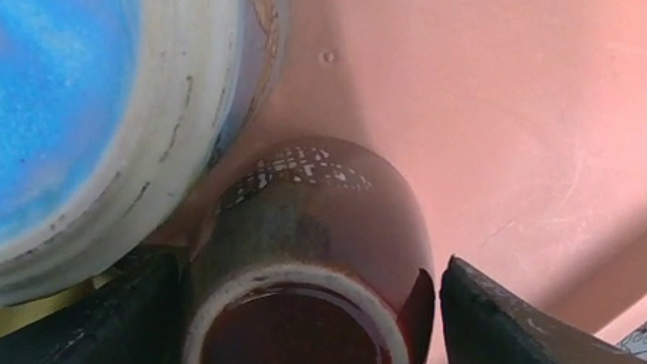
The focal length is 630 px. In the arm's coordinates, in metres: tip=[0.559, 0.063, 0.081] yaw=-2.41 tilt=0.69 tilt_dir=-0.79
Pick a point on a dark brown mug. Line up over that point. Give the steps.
Dark brown mug: pixel (309, 329)
Where the gripper would land: (305, 266)
Error right in the picture ≈ 0.003 m
Error up in the picture ≈ 0.001 m
Picture right, in the arm's axes = (cos(yaw), sin(yaw)) = (cos(-2.41), sin(-2.41)) = (-0.744, -0.668)
Picture up, in the arm's axes = (-sin(yaw), cos(yaw)) = (0.668, -0.744)
Move = error right × picture right + error up × picture up = 0.003 × (-0.744, -0.668) + 0.001 × (0.668, -0.744) = (-0.002, -0.003) m
New position = tip + move = (0.559, 0.063) + (-0.002, -0.003) = (0.557, 0.060) m
Length of the move = √((-0.002)² + (-0.003)²) = 0.004 m
Lined up before the move (within 0.02 m)? 0.004 < 0.02, so yes
